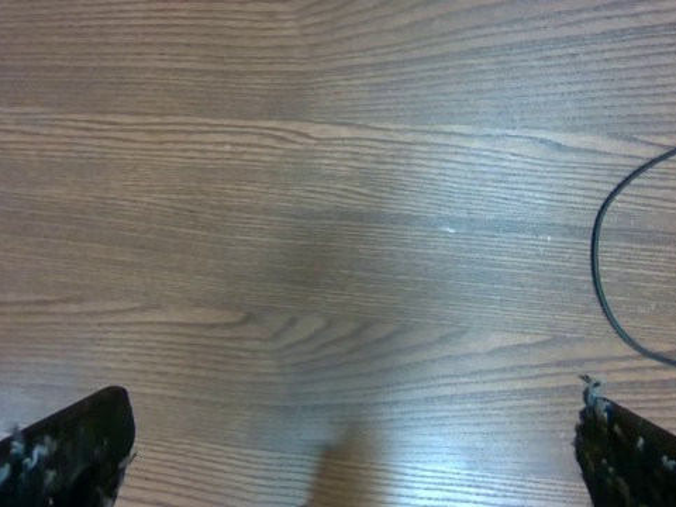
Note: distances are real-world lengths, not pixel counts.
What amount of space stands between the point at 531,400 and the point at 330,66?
0.321m

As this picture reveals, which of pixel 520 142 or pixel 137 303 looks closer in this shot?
pixel 520 142

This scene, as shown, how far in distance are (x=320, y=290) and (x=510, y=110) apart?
212mm

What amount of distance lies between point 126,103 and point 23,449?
0.391 meters

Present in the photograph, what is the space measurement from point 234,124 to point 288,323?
0.568 feet

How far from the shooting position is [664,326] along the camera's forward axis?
35.1 centimetres

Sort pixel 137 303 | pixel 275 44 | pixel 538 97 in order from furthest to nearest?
pixel 137 303, pixel 275 44, pixel 538 97

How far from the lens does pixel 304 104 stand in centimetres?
37.8

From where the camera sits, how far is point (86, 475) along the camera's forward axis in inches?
3.25

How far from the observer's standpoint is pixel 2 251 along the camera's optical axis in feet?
1.400

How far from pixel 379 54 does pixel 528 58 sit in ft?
0.387

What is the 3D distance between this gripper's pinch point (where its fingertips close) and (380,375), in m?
0.301

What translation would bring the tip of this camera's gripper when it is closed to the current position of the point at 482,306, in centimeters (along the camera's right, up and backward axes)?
(11.5, -0.9, -27.5)

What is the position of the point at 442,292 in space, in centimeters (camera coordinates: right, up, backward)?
(8.7, -3.2, -37.4)

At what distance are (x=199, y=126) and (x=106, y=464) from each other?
34.6 centimetres

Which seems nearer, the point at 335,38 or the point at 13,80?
the point at 335,38

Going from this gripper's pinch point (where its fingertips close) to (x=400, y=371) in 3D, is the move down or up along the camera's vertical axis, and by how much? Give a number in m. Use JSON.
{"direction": "down", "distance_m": 0.065}

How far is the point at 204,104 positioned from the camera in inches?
15.35

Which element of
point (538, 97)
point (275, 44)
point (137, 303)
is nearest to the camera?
point (538, 97)

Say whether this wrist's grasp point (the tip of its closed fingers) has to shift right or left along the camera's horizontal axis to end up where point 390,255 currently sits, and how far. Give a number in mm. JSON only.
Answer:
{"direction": "right", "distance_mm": 40}

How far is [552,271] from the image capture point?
360mm

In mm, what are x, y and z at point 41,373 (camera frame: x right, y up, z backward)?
(-272, -111, -431)

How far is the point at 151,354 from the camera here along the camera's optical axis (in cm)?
41.4

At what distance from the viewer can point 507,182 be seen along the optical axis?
0.360m

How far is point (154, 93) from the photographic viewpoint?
15.56 inches

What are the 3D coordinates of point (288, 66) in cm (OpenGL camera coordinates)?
(-4.1, 15.3, -37.8)

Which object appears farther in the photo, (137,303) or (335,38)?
(137,303)
